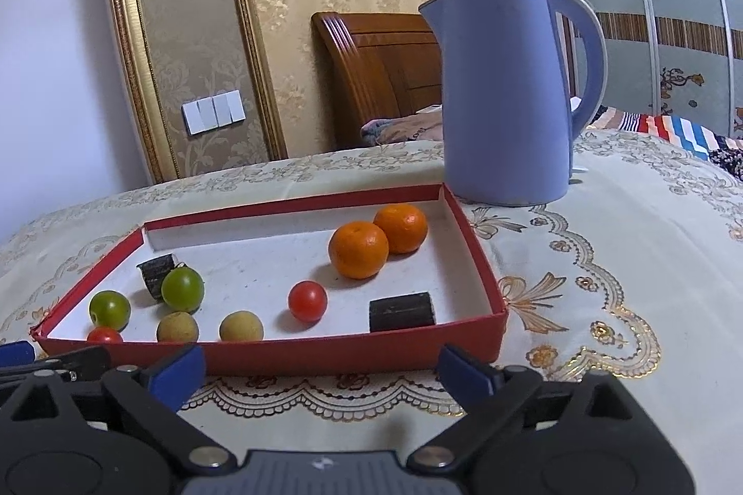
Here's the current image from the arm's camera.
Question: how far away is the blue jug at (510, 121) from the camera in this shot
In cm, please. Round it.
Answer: Somewhere near 33 centimeters.

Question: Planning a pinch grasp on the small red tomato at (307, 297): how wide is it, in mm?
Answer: Approximately 25 millimeters.

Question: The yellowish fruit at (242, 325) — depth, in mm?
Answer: About 224 millimeters from the camera.

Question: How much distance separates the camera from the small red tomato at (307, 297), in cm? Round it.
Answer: Its depth is about 24 centimeters.

